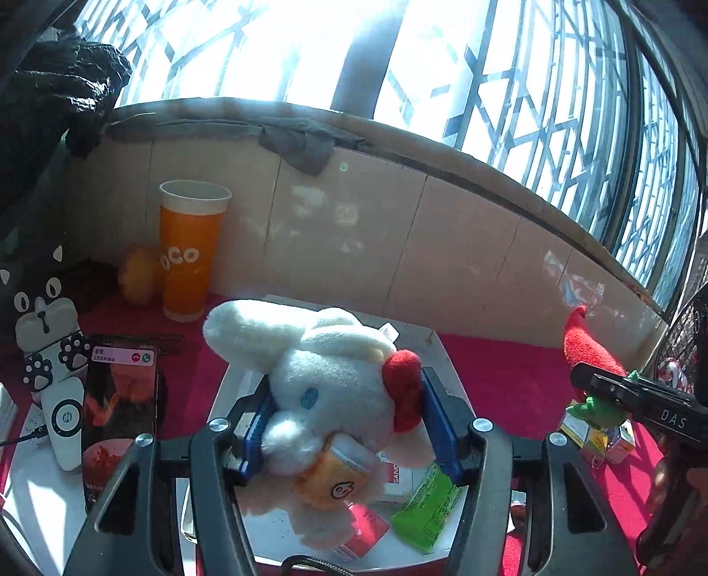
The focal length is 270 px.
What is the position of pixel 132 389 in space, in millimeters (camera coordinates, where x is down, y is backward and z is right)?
(69, -152, -168)

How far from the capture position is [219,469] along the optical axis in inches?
2.23

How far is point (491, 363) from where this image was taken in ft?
1.407

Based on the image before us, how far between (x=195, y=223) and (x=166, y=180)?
0.428ft

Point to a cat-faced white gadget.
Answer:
(51, 372)

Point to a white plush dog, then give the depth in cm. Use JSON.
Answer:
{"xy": [328, 386], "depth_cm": 9.0}

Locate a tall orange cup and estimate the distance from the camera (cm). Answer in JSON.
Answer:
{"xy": [190, 248], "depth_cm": 25.6}

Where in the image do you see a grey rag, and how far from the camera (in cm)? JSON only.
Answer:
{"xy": [301, 142], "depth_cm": 28.9}

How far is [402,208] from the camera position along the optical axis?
361 mm

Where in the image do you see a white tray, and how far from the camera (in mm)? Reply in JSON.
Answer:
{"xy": [447, 368], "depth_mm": 329}

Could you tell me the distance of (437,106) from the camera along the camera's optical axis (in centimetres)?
40.7

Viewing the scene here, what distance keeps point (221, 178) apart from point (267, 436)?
1.093 ft

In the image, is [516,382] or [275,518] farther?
[516,382]

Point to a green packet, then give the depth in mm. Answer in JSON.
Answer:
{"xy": [425, 501], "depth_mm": 180}

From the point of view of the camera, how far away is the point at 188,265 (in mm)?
265

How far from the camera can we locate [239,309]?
0.320ft

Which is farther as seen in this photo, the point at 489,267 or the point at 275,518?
the point at 489,267

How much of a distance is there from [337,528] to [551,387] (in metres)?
0.509

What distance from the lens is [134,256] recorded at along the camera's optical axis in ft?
0.868

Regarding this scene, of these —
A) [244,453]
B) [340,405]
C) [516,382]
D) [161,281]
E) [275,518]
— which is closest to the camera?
[244,453]

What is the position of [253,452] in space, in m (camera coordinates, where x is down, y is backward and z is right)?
(0.047, -0.071, -0.030)

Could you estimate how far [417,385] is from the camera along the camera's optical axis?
0.338ft

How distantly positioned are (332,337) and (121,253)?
423 millimetres
